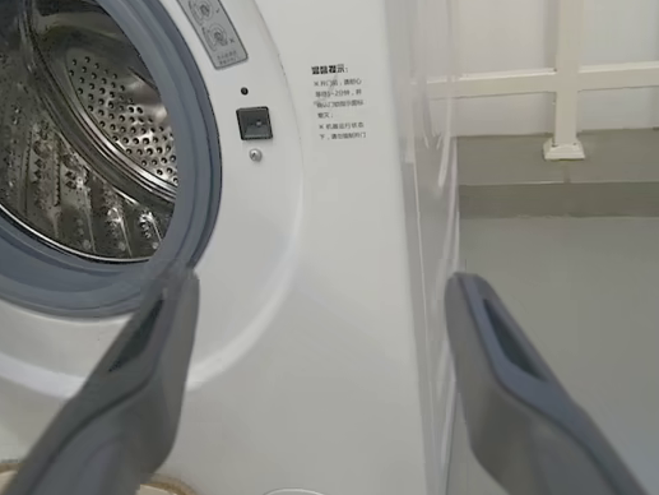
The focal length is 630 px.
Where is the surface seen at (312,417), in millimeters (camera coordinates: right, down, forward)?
(-13, 129, 500)

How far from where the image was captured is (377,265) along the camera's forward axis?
41.2 cm

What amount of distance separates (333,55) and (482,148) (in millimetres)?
957

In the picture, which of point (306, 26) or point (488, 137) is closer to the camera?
point (306, 26)

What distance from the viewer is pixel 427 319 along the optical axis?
1.552 ft

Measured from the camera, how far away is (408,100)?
38.1cm

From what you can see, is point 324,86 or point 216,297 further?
point 216,297

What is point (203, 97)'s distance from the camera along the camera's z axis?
399mm

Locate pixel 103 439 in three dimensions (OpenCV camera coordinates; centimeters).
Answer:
(-2.7, 2.2, 7.6)

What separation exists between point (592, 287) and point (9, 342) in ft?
2.572

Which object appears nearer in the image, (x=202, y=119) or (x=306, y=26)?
(x=306, y=26)

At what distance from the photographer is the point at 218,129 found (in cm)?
40.9

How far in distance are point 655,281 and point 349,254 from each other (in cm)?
71.9

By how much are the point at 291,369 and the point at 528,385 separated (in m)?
0.405

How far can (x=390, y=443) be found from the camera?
0.494 metres

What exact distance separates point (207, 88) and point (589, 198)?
0.910 m

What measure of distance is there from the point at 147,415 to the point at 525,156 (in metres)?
1.214

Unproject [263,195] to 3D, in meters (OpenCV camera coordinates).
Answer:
(-0.045, -0.035, 0.424)

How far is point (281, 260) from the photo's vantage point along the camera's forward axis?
17.60 inches

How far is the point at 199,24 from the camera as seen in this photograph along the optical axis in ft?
1.207

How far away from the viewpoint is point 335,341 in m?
0.454

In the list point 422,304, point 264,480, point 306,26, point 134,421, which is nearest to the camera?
point 134,421

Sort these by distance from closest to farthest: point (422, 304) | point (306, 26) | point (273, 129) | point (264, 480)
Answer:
point (306, 26)
point (273, 129)
point (422, 304)
point (264, 480)
